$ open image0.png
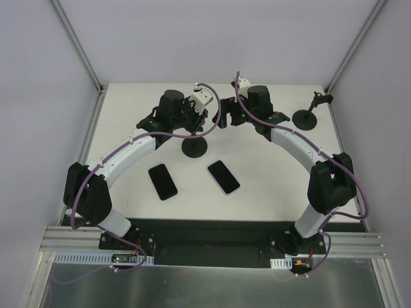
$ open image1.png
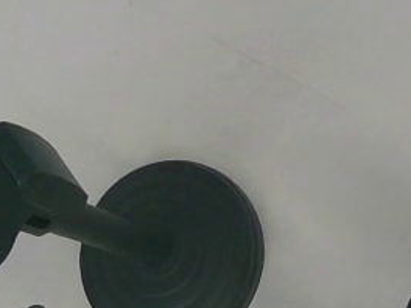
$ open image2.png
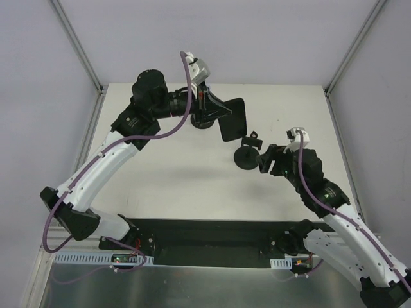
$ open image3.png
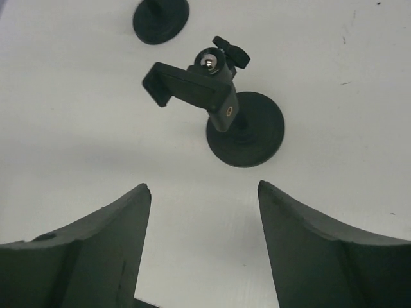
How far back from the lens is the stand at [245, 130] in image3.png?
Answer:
34.4 centimeters
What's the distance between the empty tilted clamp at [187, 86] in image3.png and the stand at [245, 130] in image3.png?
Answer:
16.8 centimeters
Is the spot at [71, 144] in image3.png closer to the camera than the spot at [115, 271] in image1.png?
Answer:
No
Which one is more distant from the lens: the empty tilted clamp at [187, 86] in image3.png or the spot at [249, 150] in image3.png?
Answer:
The spot at [249, 150] in image3.png
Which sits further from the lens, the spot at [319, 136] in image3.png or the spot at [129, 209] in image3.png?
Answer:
The spot at [319, 136] in image3.png
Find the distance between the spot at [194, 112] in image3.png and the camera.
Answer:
39.8 centimeters
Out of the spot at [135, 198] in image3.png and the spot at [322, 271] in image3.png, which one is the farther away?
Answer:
The spot at [135, 198] in image3.png
